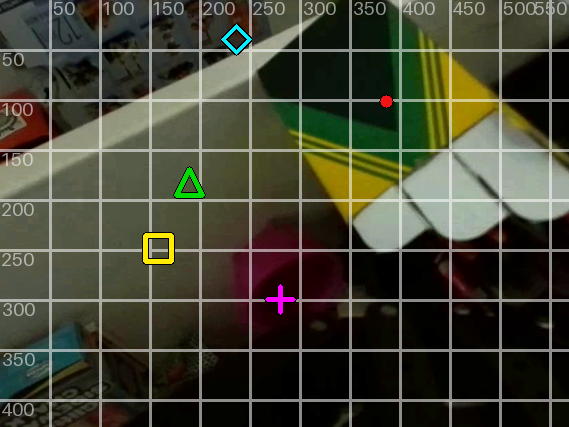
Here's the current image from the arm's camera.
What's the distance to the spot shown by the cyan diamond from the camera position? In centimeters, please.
42.8
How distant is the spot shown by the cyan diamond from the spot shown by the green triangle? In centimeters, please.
24.4
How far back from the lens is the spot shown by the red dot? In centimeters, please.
17.3
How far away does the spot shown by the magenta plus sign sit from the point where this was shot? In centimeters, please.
26.4
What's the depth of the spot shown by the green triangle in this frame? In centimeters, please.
22.2
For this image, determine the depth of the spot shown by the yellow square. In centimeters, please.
23.8
